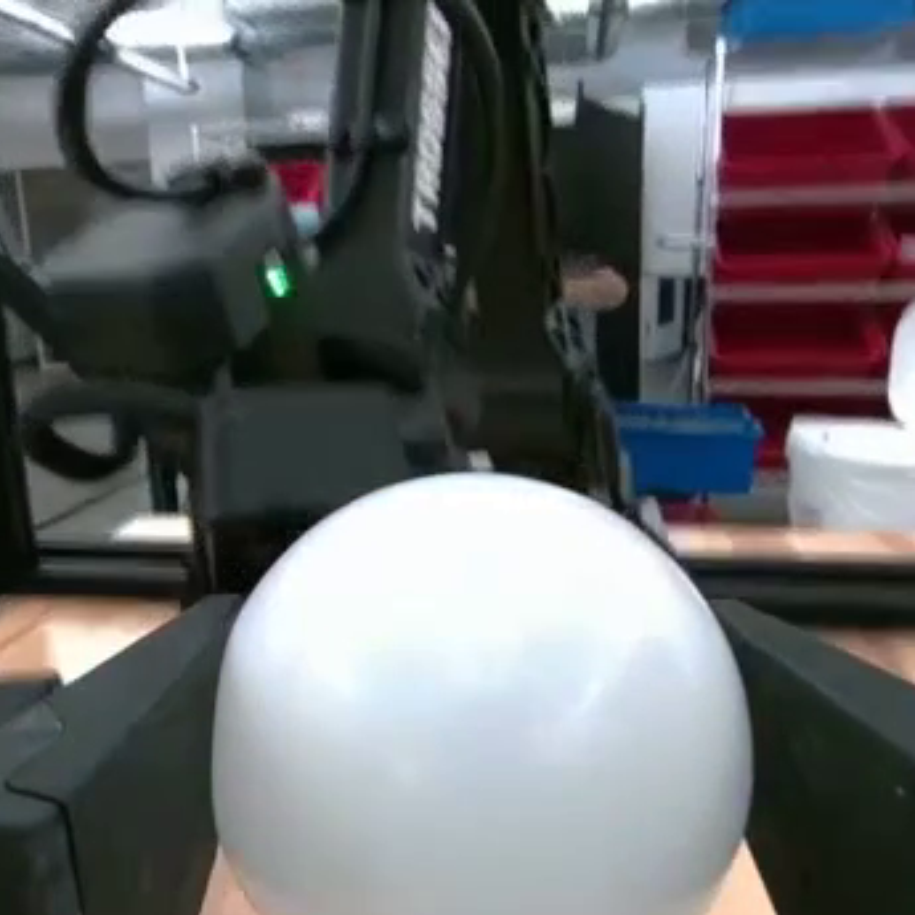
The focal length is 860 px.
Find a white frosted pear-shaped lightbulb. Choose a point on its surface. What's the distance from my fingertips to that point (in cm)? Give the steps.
Where the fingertips would meet: pixel (477, 625), depth: about 10.9 cm
White frosted pear-shaped lightbulb: pixel (484, 733), depth: about 7.7 cm
Forward = object depth - fingertip depth = 7.7 - 10.9 = -3.2 cm
Right of the fingertips: about -0.2 cm
Down from the fingertips: about 0.4 cm
Straight-line distance = sqrt(forward^2 + right^2 + down^2) = sqrt((-3.2)^2 + (-0.2)^2 + 0.4^2) = 3.2 cm
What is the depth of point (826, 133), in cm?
271.3
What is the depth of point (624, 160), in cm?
323.3
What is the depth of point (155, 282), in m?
0.215
